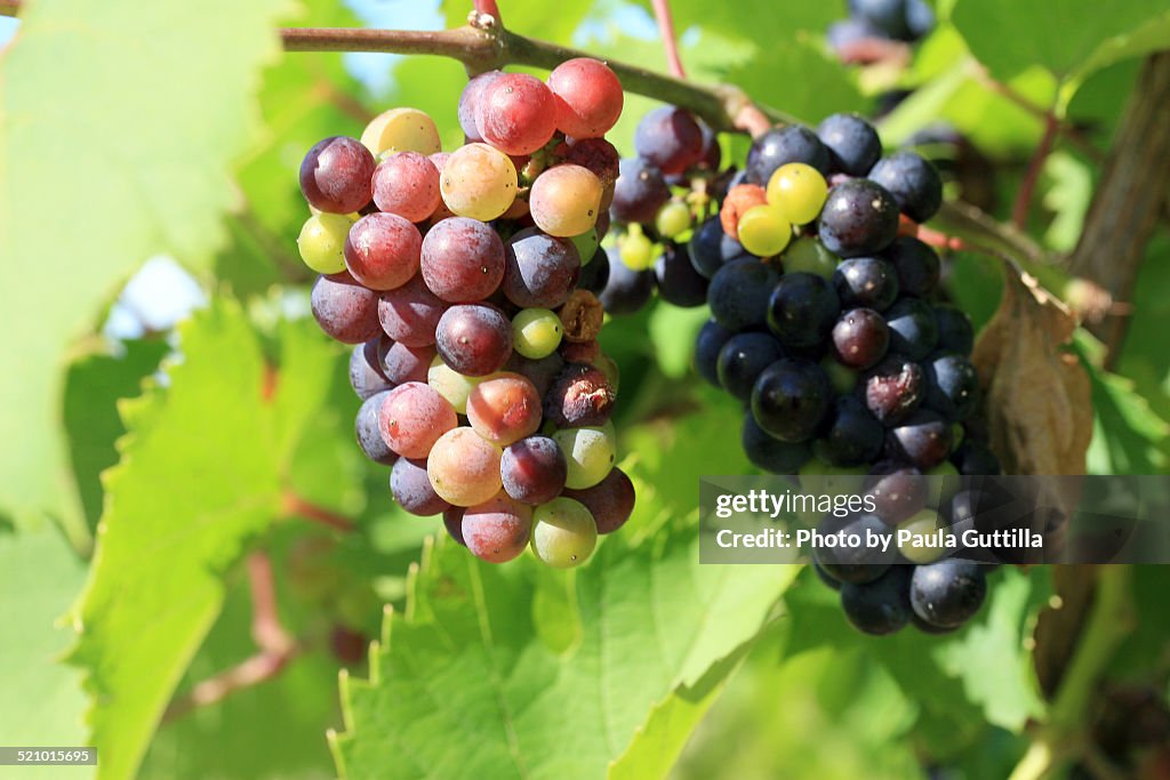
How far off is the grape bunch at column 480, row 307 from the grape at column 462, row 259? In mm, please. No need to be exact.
11

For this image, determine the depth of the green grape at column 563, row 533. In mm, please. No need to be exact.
338

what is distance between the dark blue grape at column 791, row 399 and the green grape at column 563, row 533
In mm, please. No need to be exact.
65

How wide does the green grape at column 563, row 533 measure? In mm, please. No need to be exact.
14

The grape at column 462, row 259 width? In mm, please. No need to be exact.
17

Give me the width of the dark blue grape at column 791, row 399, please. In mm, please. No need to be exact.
17

